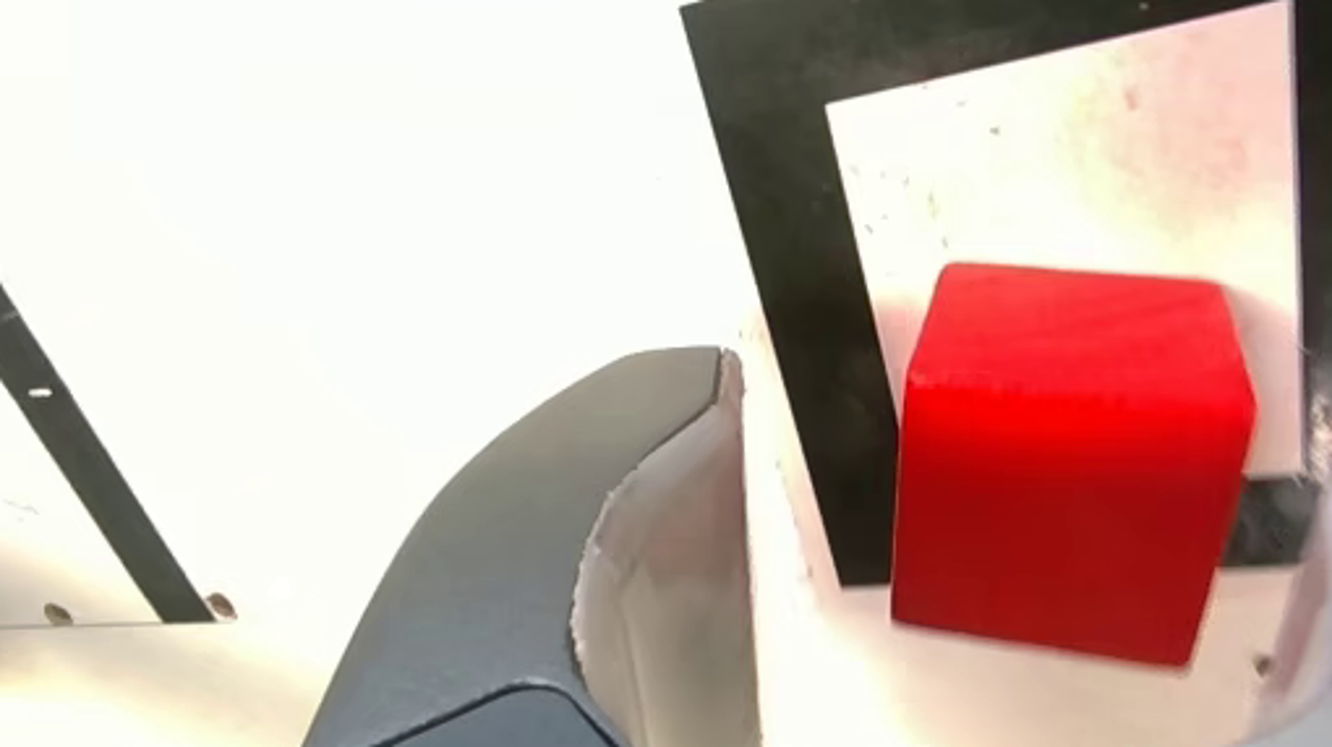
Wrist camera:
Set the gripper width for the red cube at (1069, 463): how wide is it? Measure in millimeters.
39 mm or so.
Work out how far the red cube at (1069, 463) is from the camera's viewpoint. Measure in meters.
The red cube at (1069, 463) sits about 0.121 m away.
